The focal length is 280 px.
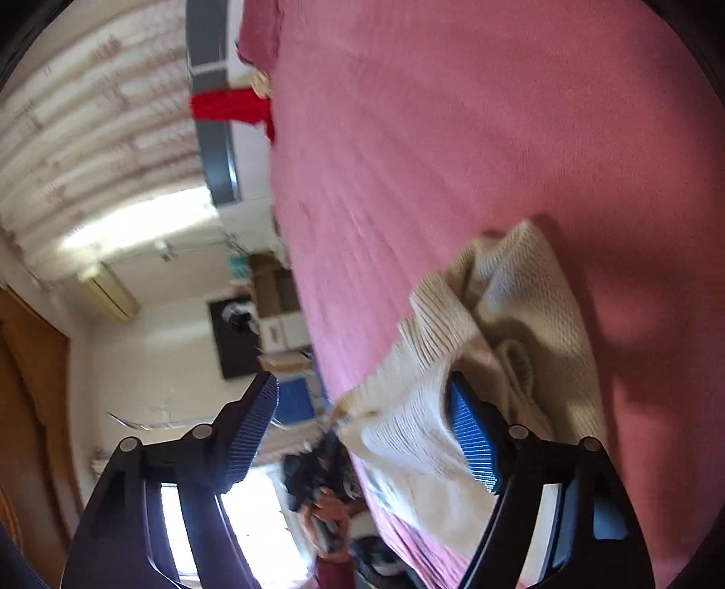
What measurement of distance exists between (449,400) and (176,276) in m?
2.780

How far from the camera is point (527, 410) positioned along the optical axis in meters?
0.088

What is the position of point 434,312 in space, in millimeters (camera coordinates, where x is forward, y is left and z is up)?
(131, -36, -5)

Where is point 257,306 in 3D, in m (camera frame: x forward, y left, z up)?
(2.114, 0.805, -0.032)

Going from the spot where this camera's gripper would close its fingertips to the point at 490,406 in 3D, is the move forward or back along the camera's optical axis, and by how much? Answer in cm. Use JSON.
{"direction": "back", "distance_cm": 4.5}

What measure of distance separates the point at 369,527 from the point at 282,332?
5.865 feet

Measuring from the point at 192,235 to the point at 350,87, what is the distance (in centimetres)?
218.9

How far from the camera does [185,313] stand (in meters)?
2.473

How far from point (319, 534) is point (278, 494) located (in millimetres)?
2001

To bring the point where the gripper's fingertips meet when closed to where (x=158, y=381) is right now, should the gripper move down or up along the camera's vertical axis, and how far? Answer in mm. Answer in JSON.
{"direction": "down", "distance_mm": 728}

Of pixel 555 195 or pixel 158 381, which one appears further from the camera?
pixel 158 381

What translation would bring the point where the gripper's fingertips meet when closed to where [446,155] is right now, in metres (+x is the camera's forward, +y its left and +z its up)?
(0.001, -0.046, 0.116)

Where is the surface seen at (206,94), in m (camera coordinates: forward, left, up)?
(0.951, 0.763, 1.043)

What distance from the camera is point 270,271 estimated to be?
2281 millimetres

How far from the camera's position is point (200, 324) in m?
2.451

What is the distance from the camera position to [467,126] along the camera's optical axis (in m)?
0.108

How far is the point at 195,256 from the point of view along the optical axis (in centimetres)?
213.6

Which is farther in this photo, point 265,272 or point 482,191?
point 265,272

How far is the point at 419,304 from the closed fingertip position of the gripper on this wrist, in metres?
0.047

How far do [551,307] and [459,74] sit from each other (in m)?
0.117

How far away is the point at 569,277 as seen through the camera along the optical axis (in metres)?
0.082

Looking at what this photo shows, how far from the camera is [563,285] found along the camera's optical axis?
0.260 feet

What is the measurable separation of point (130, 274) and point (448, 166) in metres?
2.811

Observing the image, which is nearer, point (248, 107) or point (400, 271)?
point (400, 271)

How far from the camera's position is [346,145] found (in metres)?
0.261

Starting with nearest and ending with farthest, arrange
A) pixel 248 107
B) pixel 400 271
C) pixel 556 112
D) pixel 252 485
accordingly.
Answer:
pixel 556 112, pixel 400 271, pixel 248 107, pixel 252 485

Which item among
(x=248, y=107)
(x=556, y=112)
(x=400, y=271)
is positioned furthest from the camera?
(x=248, y=107)
